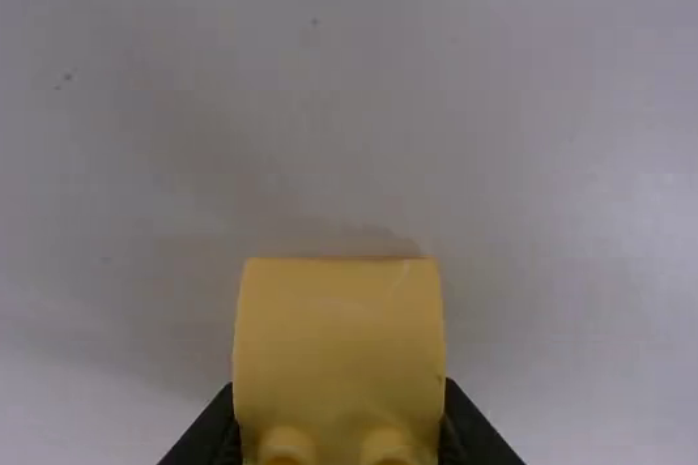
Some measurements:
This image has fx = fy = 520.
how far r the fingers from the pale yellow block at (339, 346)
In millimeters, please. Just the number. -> 24
